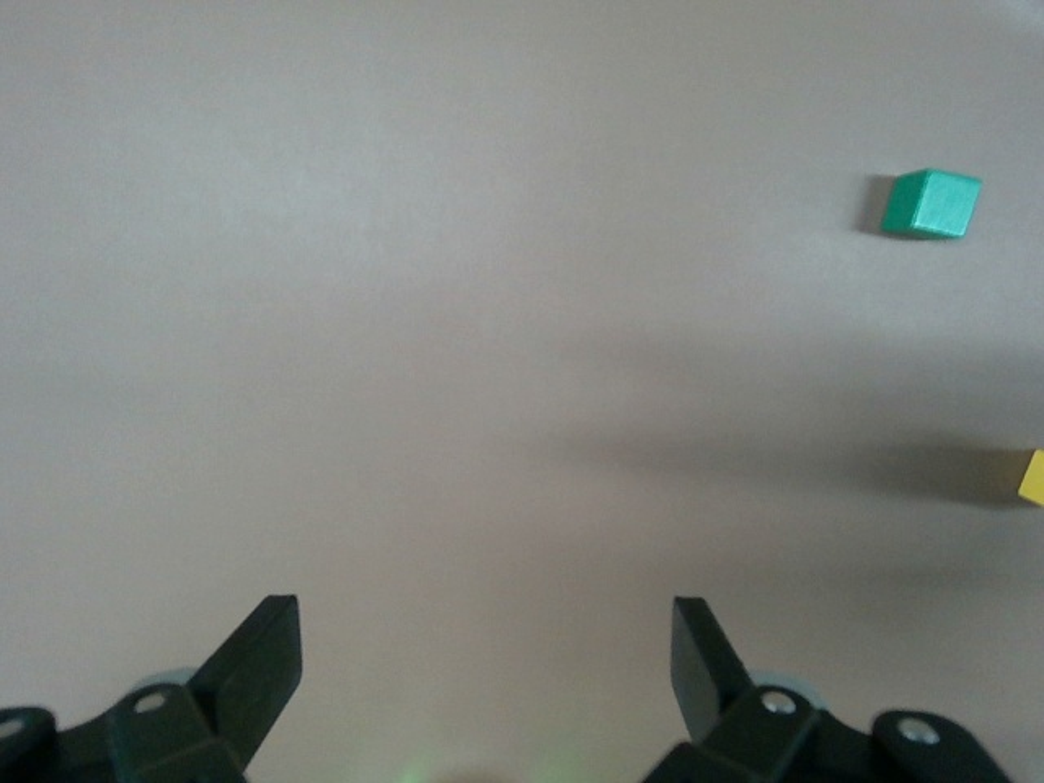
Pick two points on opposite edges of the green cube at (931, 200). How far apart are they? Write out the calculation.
Physical size: about 5.5 cm
Edge pixels: (925, 237), (937, 170)
Apparent size = sqrt((937 - 925)^2 + (237 - 170)^2) = 68 px
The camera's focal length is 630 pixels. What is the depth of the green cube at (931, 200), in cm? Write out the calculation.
Depth = focal length * physical size / apparent size = 630 * 5.5 / 68 = 51.0 cm
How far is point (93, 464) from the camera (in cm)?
63.6
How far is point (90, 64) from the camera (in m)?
0.559
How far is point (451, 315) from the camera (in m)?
0.603
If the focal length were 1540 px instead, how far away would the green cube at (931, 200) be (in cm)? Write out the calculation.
Depth = focal length * physical size / apparent size = 1540 * 5.5 / 68 = 124.6 cm
